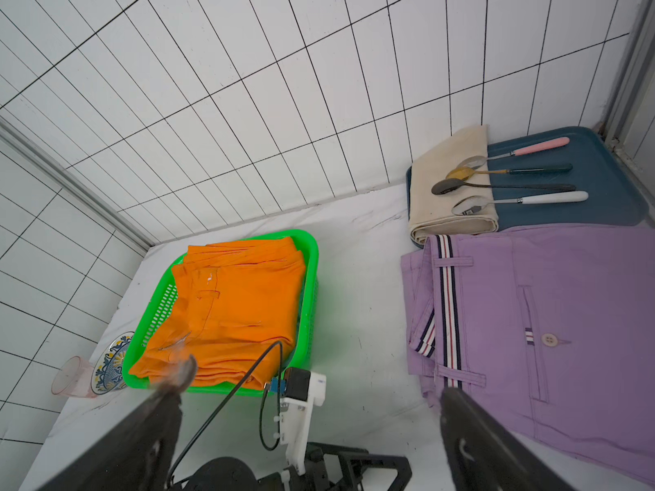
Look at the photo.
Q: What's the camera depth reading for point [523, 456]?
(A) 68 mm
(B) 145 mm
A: A
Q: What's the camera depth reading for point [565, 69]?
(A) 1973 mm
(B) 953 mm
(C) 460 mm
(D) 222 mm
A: C
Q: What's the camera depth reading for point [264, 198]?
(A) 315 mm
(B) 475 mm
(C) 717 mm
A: C
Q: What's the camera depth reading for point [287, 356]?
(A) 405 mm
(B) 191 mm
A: A
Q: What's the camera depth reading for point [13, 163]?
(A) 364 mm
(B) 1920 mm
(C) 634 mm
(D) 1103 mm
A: C
